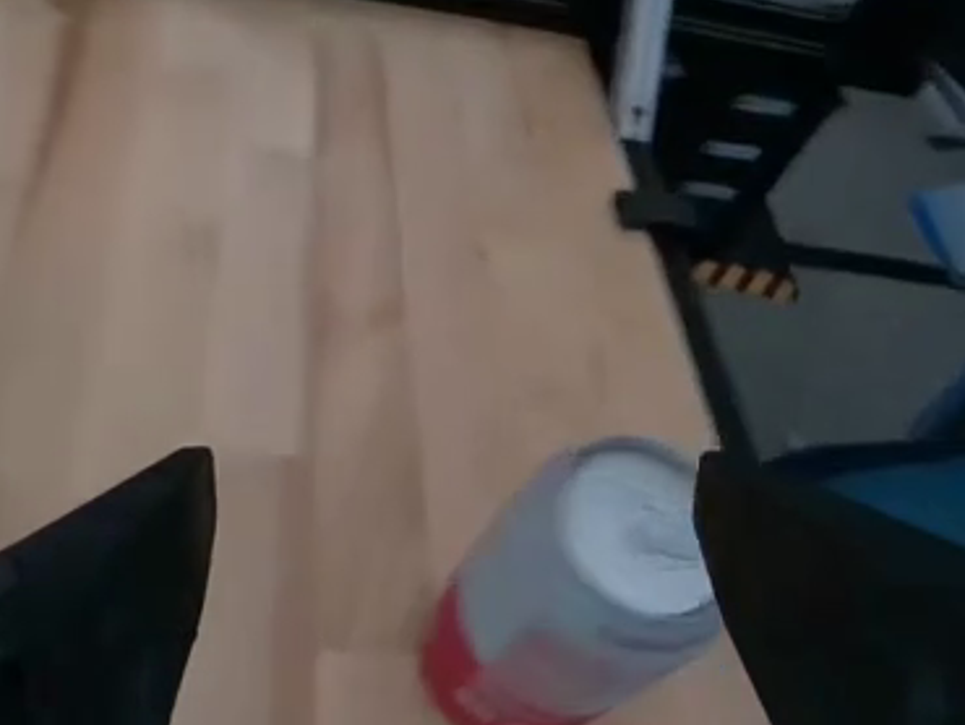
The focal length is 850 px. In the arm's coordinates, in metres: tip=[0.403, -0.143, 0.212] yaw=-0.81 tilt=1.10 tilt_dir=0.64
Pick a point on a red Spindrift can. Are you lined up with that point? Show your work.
Red Spindrift can: pixel (575, 614)
Spot straight below the gripper: below the image
Error right in the image: about 0.063 m
Error up in the image: about 0.037 m
Image right, in the arm's axes = (cos(yaw), sin(yaw)) = (cos(-0.81), sin(-0.81)) = (0.689, -0.724)
Image up, in the arm's axes = (-sin(yaw), cos(yaw)) = (0.724, 0.689)
Move = error right * image right + error up * image up = 0.063 * (0.689, -0.724) + 0.037 * (0.724, 0.689) = (0.070, -0.020) m
Target = tip + move = (0.403, -0.143) + (0.070, -0.020) = (0.473, -0.163) m
Length of the move = sqrt(0.070^2 + (-0.020)^2) = 0.073 m
Lined up (within 0.02 m)? 0.073 >= 0.02, so no
